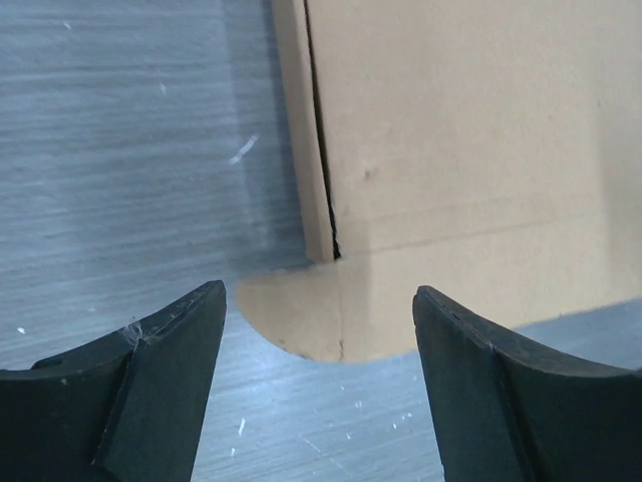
The lateral move that lines the hand up with the box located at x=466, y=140 is 3.1 in right.
From the viewpoint of this photo, the box is 8.0 in away.
